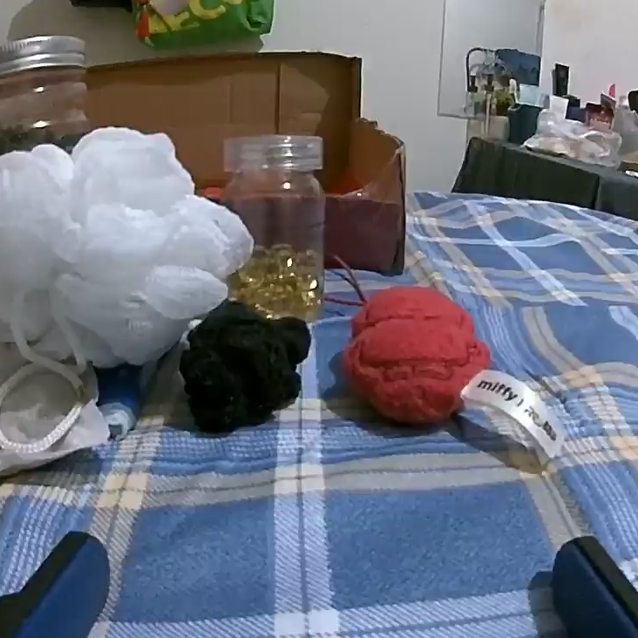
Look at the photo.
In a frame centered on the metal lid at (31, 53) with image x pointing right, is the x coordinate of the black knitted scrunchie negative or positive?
positive
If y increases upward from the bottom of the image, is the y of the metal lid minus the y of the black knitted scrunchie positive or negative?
positive
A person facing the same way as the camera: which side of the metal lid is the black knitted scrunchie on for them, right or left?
right
